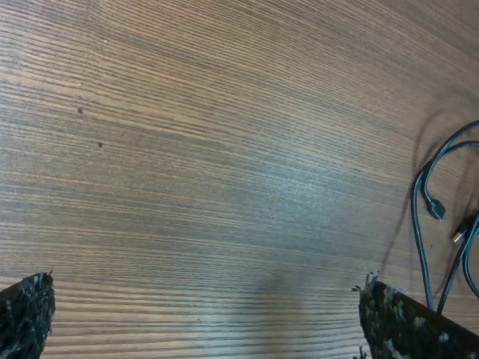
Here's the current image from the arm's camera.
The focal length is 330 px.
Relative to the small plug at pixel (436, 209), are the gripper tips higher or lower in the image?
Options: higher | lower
lower
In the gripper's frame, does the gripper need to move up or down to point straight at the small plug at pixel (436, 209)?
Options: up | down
down
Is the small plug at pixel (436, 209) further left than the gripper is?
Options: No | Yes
No
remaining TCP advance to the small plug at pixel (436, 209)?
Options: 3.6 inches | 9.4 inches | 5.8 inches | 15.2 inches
9.4 inches
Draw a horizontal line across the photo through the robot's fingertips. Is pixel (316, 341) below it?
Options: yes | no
yes
